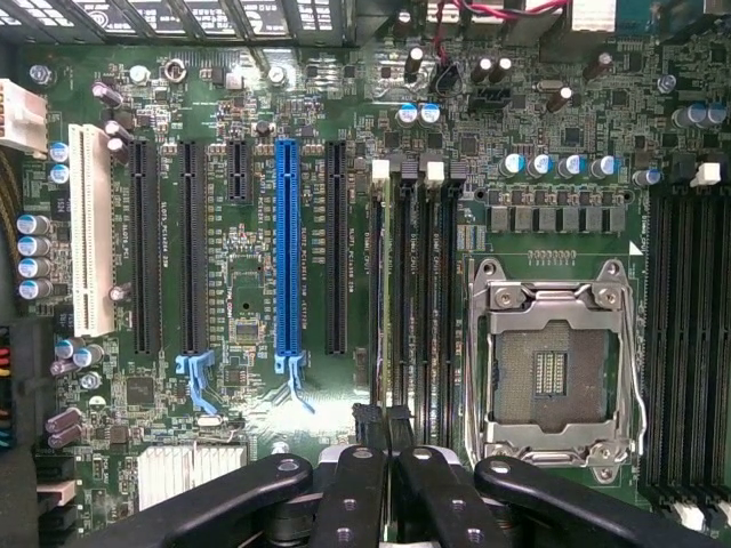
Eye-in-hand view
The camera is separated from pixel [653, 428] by 7.9 inches.
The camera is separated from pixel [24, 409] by 7.0 inches.
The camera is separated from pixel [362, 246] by 7.8 inches.
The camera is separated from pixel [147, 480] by 7.4 inches.
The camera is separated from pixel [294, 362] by 7.3 inches.
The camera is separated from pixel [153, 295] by 7.5 inches.
